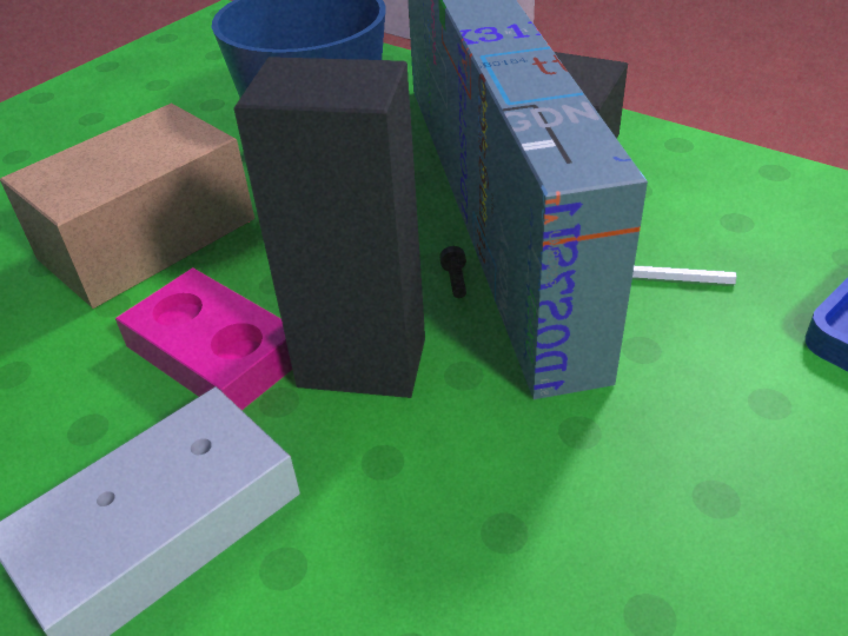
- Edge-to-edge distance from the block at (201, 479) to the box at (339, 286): 0.029m
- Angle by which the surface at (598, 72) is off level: 0°
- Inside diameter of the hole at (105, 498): 0.006m
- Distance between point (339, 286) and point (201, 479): 0.077m
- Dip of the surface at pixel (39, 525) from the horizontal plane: 0°
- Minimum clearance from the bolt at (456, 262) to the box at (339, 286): 0.025m
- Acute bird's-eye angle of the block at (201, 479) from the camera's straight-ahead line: 49°
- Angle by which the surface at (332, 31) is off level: 81°
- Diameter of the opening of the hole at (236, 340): 0.020m
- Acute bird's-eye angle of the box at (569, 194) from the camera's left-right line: 79°
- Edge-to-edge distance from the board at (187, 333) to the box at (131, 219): 0.028m
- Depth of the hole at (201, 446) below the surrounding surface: 0.007m
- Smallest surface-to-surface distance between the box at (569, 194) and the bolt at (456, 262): 0.007m
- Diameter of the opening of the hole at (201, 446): 0.007m
